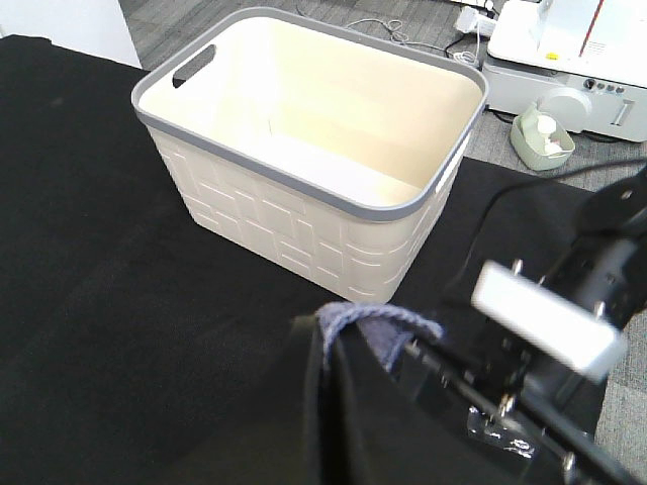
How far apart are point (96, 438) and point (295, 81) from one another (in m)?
0.522

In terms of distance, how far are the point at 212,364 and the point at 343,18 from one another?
85.80 inches

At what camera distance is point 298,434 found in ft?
0.230

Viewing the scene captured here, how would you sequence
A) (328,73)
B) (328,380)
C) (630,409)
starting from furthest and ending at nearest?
(630,409) → (328,73) → (328,380)

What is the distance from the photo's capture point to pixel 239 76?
2.418 ft

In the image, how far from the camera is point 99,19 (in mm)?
1364

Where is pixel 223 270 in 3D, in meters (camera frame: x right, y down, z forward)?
(-0.129, 0.066, 0.658)

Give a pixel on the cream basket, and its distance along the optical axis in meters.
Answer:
[304, 201], 0.513 meters

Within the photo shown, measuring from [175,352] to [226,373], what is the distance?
69mm

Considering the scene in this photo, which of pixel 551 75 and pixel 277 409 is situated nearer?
pixel 277 409

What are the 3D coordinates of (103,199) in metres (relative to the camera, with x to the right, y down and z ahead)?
(-0.323, -0.031, 0.744)

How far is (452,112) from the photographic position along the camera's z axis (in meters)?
0.629

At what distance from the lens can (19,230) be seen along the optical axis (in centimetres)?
71.1

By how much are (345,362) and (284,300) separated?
542mm

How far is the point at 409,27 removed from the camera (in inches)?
92.58

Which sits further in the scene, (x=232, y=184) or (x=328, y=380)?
(x=232, y=184)

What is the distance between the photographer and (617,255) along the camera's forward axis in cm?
35.4

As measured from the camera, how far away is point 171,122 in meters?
0.552

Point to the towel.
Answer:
[375, 322]
